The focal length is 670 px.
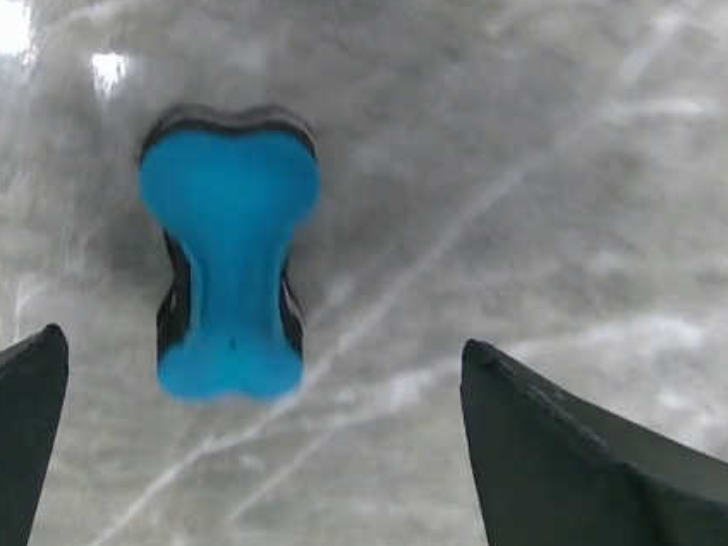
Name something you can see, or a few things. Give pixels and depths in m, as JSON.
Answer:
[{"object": "small blue bow-shaped eraser", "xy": [230, 268], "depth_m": 0.148}, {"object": "tabletop", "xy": [601, 81], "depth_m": 0.160}]

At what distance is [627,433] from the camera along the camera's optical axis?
98 mm

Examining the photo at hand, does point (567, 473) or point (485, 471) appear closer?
point (567, 473)

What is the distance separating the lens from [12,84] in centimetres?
13.5

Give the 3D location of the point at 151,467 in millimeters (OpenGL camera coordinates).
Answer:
(-68, -62, -208)

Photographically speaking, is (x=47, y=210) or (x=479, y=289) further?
(x=479, y=289)

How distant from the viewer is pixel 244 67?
0.467ft

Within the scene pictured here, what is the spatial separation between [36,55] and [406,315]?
113 millimetres

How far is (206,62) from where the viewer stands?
140 millimetres

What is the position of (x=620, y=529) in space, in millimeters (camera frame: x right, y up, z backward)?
(31, -31, -84)

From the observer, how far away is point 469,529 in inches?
10.02

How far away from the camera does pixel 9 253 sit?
6.16 inches

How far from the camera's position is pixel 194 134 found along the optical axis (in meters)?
0.140

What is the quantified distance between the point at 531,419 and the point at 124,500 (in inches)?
6.17

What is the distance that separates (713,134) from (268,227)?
11.2cm

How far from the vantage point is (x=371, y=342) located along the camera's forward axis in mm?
193

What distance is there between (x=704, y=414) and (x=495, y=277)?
0.104 m

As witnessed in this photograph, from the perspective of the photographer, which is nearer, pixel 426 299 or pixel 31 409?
pixel 31 409
